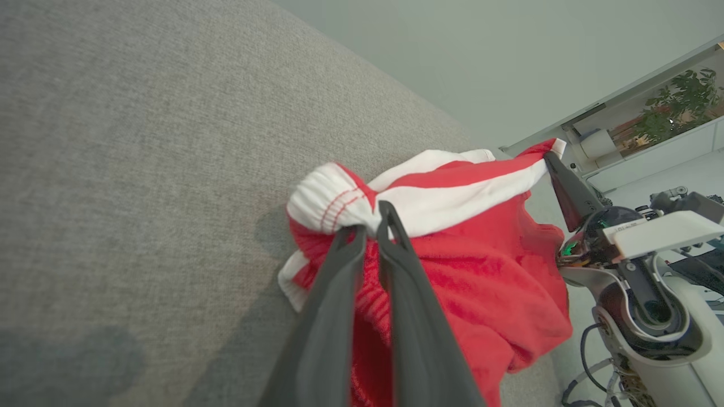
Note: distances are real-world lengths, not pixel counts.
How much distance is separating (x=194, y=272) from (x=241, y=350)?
31mm

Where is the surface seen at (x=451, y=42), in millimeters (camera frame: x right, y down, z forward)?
(176, -299, 538)

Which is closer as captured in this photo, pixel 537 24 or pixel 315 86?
pixel 315 86

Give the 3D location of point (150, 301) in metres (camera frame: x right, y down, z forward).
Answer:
(-0.064, 0.032, 0.082)

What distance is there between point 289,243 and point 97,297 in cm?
6.4

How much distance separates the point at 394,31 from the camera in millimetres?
507

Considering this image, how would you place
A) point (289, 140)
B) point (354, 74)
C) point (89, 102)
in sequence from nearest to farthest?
1. point (89, 102)
2. point (289, 140)
3. point (354, 74)

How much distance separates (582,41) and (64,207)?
79.9 cm

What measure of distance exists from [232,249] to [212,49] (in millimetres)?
106

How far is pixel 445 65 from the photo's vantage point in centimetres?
58.4

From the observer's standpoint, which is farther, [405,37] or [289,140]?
[405,37]

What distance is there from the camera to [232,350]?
0.296 ft

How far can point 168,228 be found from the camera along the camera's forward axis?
93mm

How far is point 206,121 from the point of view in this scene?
0.119 m

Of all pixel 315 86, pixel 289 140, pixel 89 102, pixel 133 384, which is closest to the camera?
pixel 133 384

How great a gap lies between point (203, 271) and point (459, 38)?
60.0cm

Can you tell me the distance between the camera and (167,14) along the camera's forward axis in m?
0.132

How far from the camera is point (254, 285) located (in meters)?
0.103

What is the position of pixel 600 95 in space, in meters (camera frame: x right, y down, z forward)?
(0.626, -0.260, 0.703)

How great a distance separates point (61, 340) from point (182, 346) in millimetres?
29

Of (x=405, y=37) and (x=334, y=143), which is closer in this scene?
(x=334, y=143)

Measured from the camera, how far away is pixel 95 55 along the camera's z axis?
0.101m

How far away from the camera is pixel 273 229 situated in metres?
0.118
